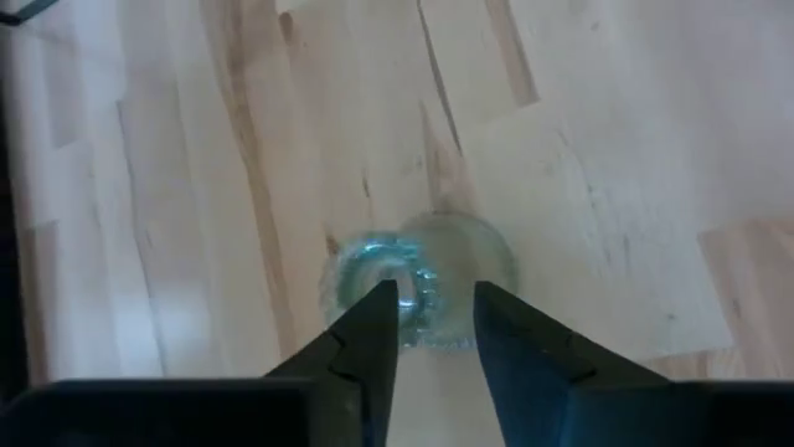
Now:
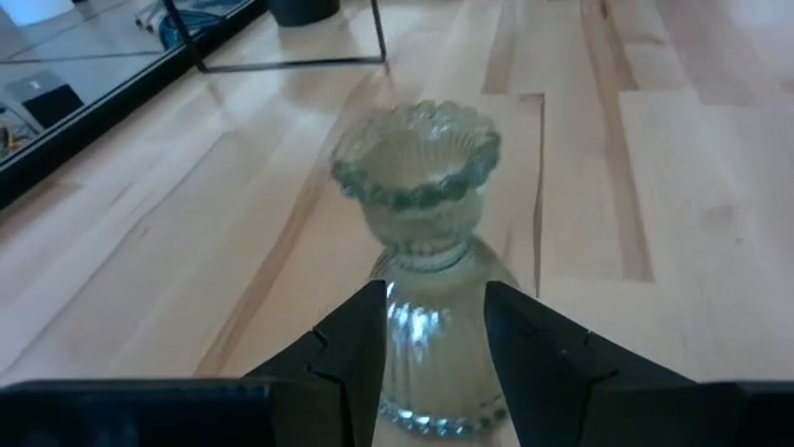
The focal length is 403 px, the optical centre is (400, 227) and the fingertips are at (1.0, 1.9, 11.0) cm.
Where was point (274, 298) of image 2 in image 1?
[286, 237]
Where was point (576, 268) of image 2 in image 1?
[481, 114]
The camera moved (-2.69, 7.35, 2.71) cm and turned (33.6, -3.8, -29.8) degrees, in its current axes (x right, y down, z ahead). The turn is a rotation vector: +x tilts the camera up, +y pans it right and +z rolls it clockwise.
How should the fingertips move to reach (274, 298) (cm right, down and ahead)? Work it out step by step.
In image 1: (286, 237)
Lens distortion: small
Corrected for the turn = (286, 237) rotated by (-33.6, 3.8, 29.8) degrees = (243, 426)
Disparity in y = 426 - 298 = 128 px
Pixels from centre = 426 - 227 = 199 px
Depth = (focal length · move down - pixels from centre · move ahead) / disparity = (403 · 7.35 - 199 · 2.71) / 128 = (2962.05 - 539.29) / 128 = 2422.76 / 128 = 18.9 cm
Right of the camera = (x - centre x) · depth / focal length = (274 - 400) · 18.9 / 403 = -5.9 cm
Down from the camera = (y - centre y) · depth / focal length = (298 - 227) · 18.9 / 403 = 3.3 cm
From the fingertips = (right, down, depth) - fingertips = (-5.9, 3.3, 18.9) - (1.0, 1.9, 11.0) = (-6.9, 1.4, 7.9) cm
Between the fingers? no
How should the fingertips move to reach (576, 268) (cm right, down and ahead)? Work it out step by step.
In image 1: (481, 114)
Lens distortion: small
Corrected for the turn = (481, 114) rotated by (-33.6, 3.8, 29.8) degrees = (497, 415)
Disparity in y = 415 - 268 = 147 px
Pixels from centre = 415 - 227 = 188 px
Depth = (focal length · move down - pixels from centre · move ahead) / disparity = (403 · 7.35 - 188 · 2.71) / 147 = (2962.05 - 509.48) / 147 = 2452.57 / 147 = 16.7 cm
Right of the camera = (x - centre x) · depth / focal length = (576 - 400) · 16.7 / 403 = 7.3 cm
Down from the camera = (y - centre y) · depth / focal length = (268 - 227) · 16.7 / 403 = 1.7 cm
From the fingertips = (right, down, depth) - fingertips = (7.3, 1.7, 16.7) - (1.0, 1.9, 11.0) = (6.3, -0.2, 5.7) cm
Between the fingers? no
